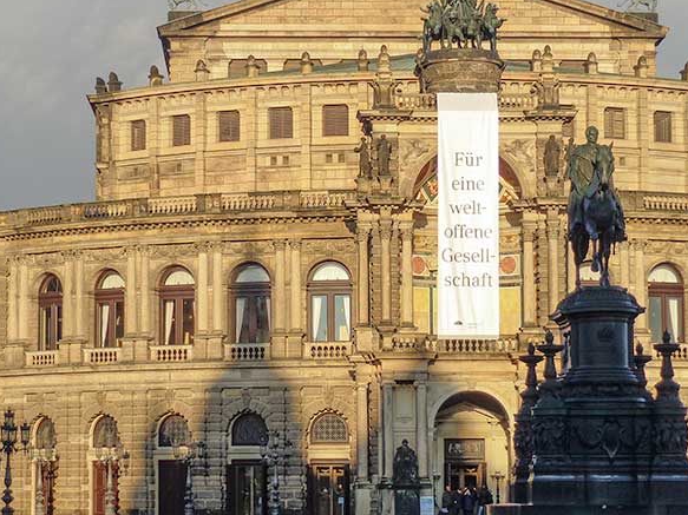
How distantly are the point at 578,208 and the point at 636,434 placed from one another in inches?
233

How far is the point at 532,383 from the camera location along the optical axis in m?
54.0

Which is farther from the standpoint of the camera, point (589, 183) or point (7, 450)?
point (7, 450)

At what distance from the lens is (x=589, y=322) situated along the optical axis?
49325mm

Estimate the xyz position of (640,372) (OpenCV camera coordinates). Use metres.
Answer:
(6.96, 2.72, 49.80)

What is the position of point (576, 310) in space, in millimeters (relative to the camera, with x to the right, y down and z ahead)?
(5417, 1237, 49386)

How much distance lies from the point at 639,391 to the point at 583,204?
489cm

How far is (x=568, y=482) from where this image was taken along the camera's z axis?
48450mm

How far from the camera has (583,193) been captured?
2015 inches

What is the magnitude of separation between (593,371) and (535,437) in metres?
2.04

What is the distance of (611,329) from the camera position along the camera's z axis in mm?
49264

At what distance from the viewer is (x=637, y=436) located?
48597 mm

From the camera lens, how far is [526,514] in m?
48.5

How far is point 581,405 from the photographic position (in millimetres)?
48810

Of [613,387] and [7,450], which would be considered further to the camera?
[7,450]

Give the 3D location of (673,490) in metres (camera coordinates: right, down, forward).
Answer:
(7.47, 5.30, 48.11)

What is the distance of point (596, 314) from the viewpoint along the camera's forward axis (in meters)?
49.2

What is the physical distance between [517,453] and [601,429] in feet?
16.5

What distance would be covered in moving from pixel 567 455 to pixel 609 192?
21.9ft

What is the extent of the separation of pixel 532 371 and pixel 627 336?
531cm

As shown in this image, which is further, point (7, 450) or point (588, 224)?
point (7, 450)
